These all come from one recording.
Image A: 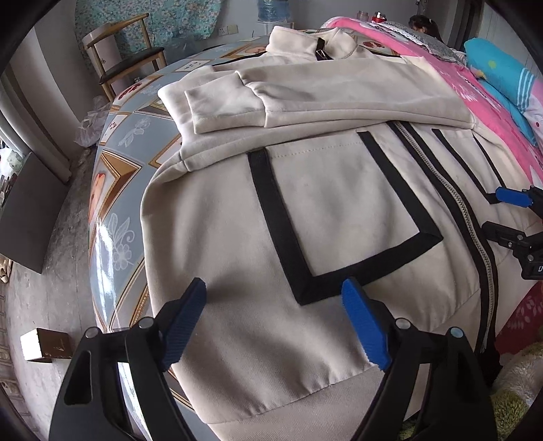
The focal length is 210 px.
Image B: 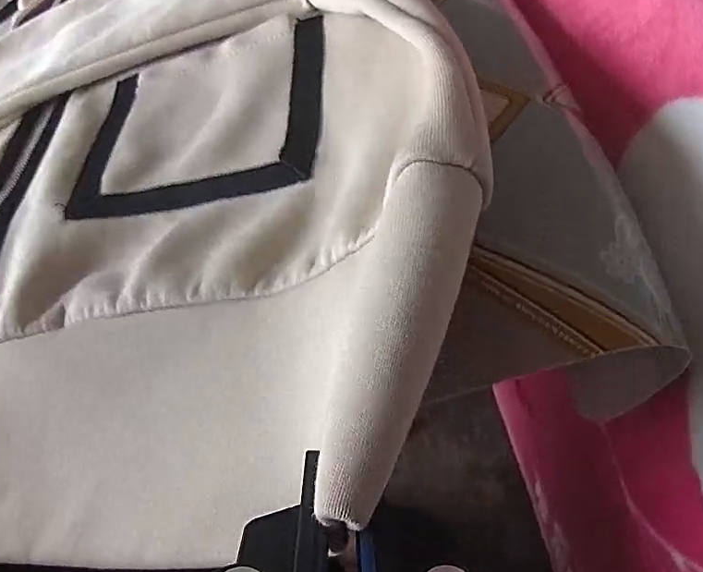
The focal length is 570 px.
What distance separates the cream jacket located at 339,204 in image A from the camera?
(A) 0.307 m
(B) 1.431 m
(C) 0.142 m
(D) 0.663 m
(C) 0.142 m
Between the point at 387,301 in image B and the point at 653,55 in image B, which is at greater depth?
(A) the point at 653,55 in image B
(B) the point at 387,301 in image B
(A) the point at 653,55 in image B
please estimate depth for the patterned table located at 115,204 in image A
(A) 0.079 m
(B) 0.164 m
(B) 0.164 m
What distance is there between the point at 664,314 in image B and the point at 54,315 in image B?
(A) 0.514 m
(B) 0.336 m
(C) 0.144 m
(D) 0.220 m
(D) 0.220 m
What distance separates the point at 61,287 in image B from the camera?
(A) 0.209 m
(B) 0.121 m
(A) 0.209 m
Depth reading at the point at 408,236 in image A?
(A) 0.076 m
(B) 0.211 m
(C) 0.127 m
(C) 0.127 m
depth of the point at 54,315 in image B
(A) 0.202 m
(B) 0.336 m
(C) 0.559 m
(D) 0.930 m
(A) 0.202 m
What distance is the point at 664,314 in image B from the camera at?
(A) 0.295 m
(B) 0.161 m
(B) 0.161 m
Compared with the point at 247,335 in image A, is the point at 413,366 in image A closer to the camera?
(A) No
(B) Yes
(B) Yes
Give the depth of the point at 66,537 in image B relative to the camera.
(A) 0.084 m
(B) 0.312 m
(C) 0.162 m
(C) 0.162 m
